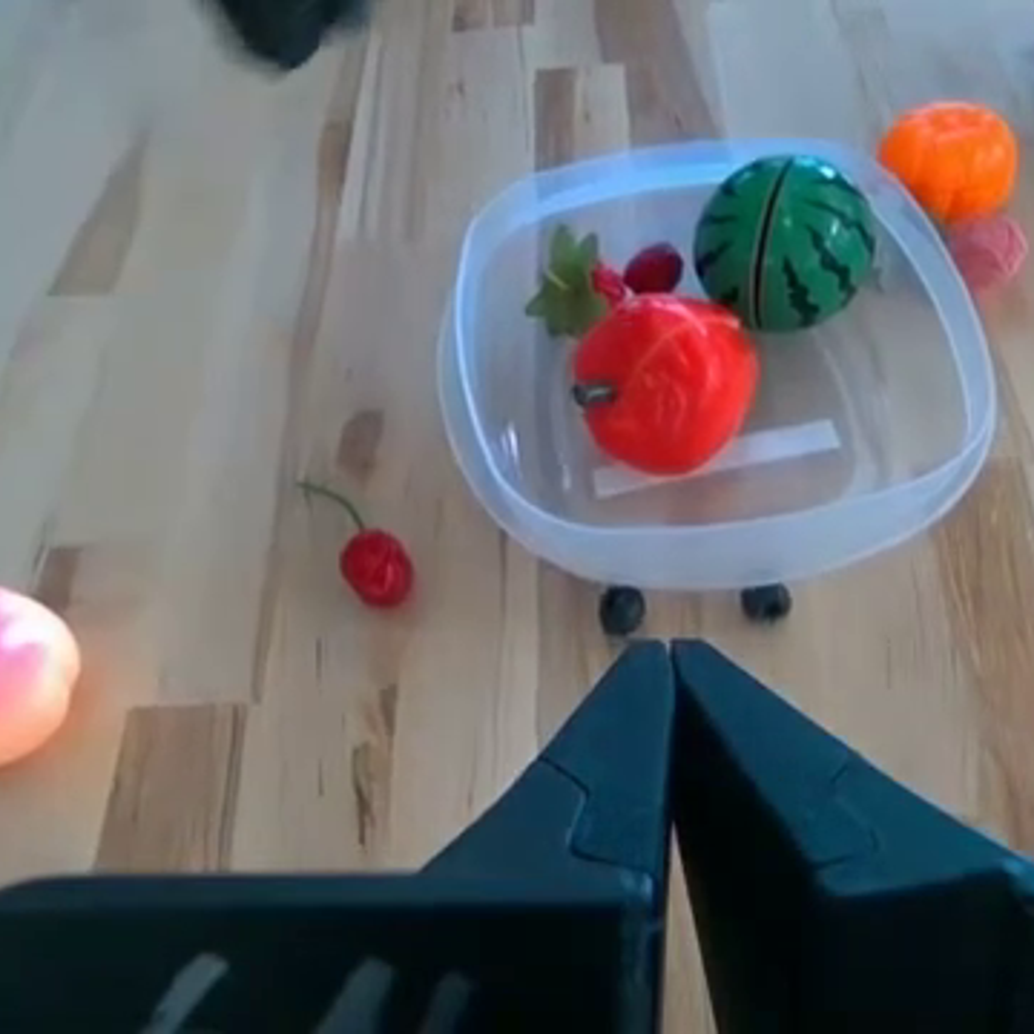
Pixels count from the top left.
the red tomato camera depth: 0.301 m
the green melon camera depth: 0.320 m
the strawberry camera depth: 0.351 m
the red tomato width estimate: 0.061 m
